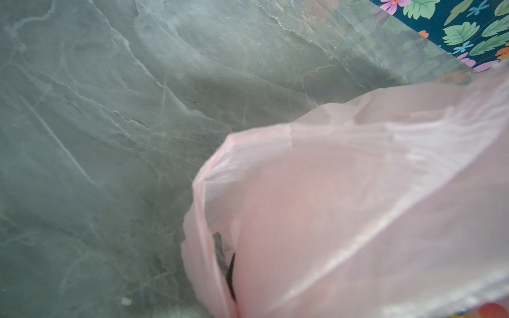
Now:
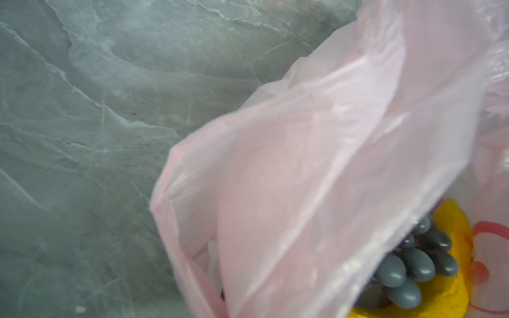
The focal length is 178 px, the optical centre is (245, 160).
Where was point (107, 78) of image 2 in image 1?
[170, 59]
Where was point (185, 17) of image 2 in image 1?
[248, 16]
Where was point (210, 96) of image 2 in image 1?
[265, 100]
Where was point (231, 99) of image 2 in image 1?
[283, 108]
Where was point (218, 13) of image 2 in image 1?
[277, 21]
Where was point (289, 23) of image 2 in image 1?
[335, 47]
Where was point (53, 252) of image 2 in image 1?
[102, 235]
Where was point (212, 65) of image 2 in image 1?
[268, 70]
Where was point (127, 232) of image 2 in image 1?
[179, 225]
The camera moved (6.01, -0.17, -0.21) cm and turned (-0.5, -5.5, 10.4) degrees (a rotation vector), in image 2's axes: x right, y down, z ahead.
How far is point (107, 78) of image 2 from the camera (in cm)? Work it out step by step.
Same point in image 1: (170, 59)
Lens distortion: small, but non-square pixels can throw off triangulation
Estimated depth ≈ 15.6 cm
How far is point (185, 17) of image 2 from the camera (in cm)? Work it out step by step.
Same point in image 1: (248, 16)
Lens distortion: small, but non-square pixels can throw off triangulation
Estimated depth ≈ 19.4 cm
